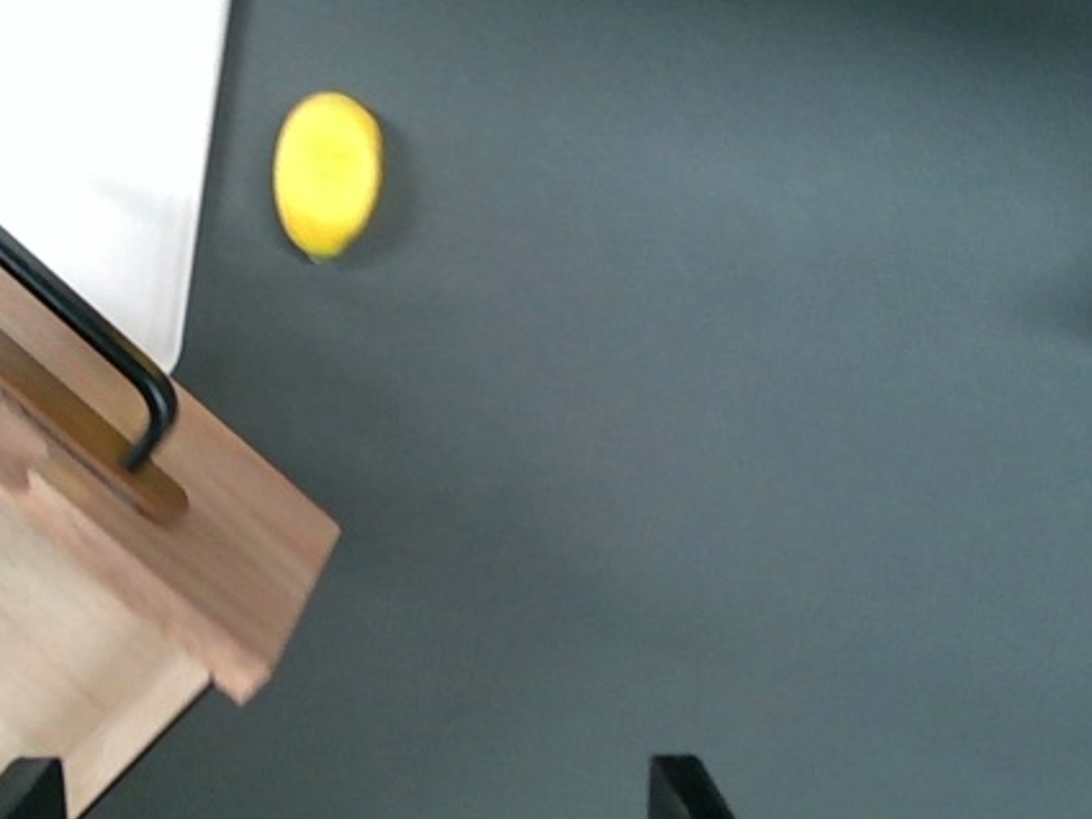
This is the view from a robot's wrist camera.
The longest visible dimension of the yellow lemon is 0.085 meters.
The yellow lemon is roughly 0.057 meters across.
